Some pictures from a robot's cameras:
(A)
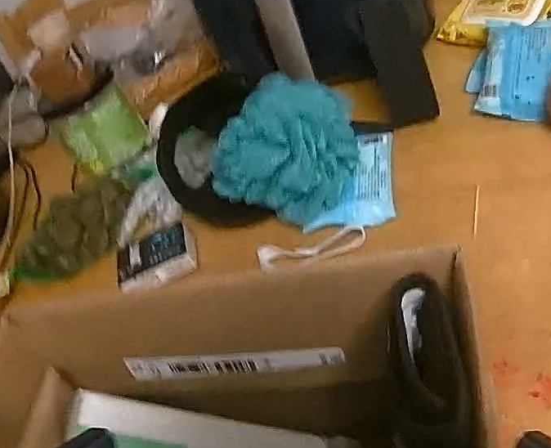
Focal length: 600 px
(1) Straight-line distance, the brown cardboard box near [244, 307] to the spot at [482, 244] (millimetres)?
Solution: 244
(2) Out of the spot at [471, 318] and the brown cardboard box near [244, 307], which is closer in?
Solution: spot at [471, 318]
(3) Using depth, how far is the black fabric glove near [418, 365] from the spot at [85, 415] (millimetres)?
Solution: 158
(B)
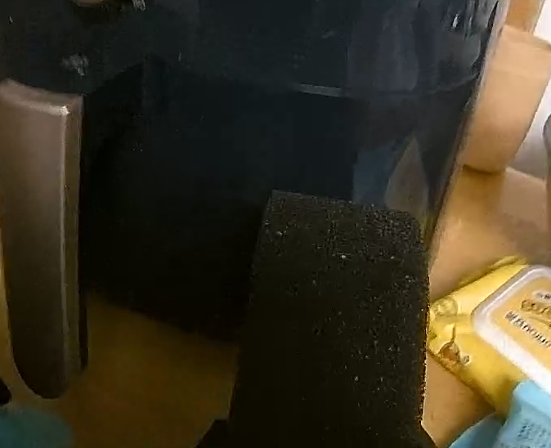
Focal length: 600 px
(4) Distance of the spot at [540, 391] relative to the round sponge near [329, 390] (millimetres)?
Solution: 185
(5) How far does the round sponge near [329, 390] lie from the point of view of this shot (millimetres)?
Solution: 109
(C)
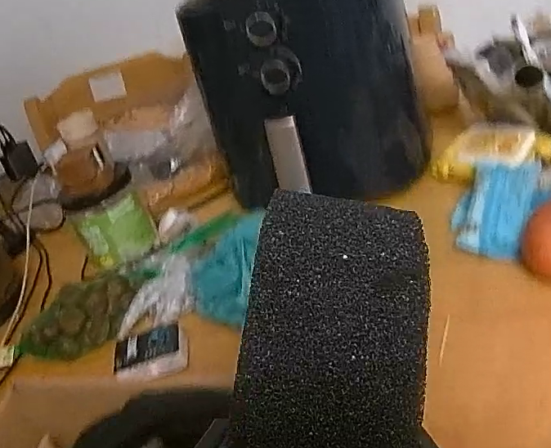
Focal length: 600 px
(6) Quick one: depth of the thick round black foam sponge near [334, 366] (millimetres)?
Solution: 108
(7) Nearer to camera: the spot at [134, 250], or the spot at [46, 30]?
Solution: spot at [134, 250]
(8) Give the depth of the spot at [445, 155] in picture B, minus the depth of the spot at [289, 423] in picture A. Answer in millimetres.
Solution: -79
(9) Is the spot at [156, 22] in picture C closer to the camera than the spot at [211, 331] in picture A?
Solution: no
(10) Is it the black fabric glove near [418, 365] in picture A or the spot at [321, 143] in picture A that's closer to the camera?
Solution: black fabric glove near [418, 365] in picture A
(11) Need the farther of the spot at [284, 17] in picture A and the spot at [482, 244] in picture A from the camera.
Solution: spot at [284, 17] in picture A
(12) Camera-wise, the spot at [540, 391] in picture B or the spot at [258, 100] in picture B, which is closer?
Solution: spot at [258, 100] in picture B
